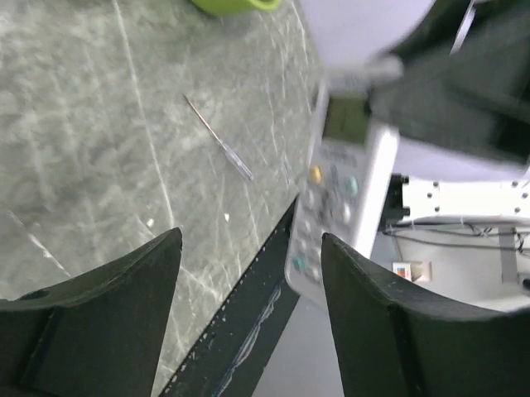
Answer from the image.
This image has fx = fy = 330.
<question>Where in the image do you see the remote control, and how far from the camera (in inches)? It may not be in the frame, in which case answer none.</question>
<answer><335, 193>, 6.5 inches</answer>
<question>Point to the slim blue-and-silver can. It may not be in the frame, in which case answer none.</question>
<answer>none</answer>
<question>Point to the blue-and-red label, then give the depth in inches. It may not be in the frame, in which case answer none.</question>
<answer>none</answer>
